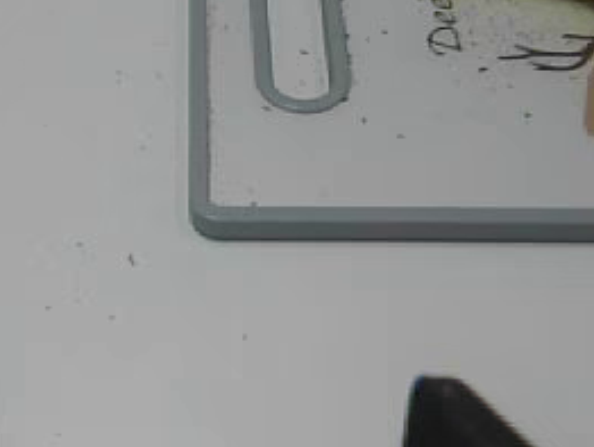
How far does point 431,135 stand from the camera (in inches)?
17.79

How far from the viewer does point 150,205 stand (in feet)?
1.400

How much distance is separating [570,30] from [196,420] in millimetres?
243

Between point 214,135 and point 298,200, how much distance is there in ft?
0.152

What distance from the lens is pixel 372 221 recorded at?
0.423 meters

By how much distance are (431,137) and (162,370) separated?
147 mm

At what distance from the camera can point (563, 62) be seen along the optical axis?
481 millimetres

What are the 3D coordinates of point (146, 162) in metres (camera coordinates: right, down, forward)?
(-0.060, -0.024, 0.439)

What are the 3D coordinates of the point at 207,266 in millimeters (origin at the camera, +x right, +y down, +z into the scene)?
(-33, 16, 412)

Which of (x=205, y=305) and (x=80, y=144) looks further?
(x=80, y=144)

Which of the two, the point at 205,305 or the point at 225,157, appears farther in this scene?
the point at 225,157

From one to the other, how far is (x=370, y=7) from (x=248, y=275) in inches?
5.97

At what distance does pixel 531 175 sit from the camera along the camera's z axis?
0.442m

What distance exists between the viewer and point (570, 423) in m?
0.386

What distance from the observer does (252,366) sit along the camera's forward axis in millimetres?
388

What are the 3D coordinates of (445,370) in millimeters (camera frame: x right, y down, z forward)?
(50, 50, 394)

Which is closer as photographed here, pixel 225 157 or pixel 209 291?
pixel 209 291

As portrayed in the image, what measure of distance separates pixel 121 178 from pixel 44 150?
3.5cm

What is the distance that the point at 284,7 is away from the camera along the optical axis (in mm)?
497

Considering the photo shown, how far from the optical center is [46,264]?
0.406 m

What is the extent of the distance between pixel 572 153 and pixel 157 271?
0.559 feet
